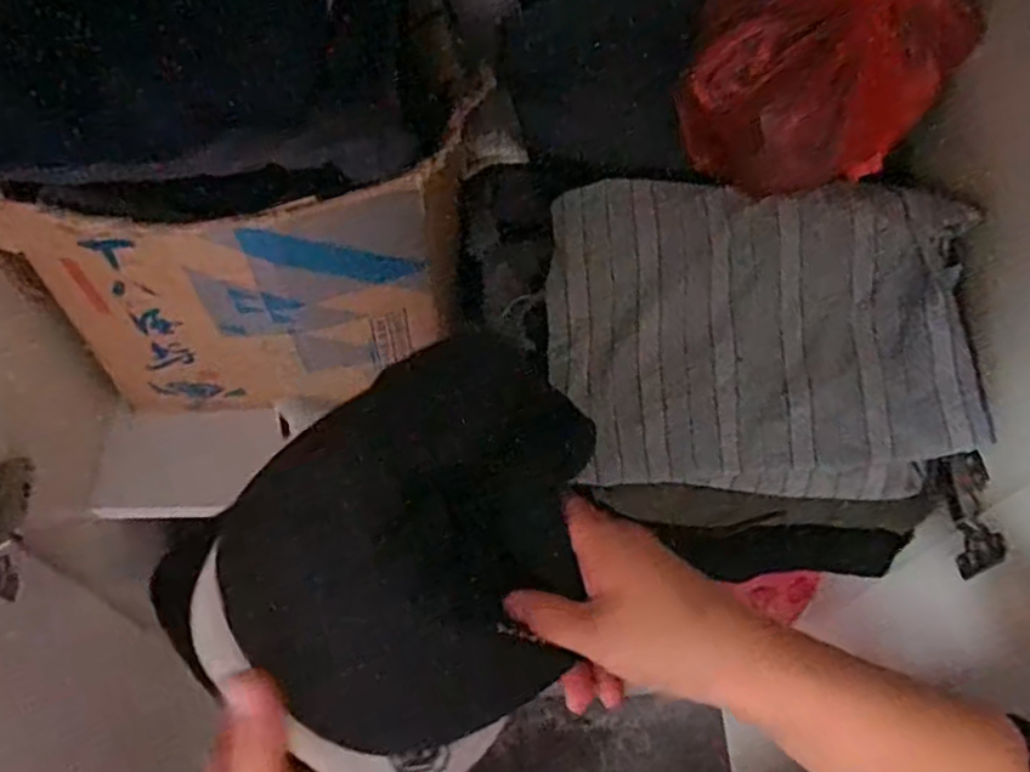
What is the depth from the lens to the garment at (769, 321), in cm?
62.1
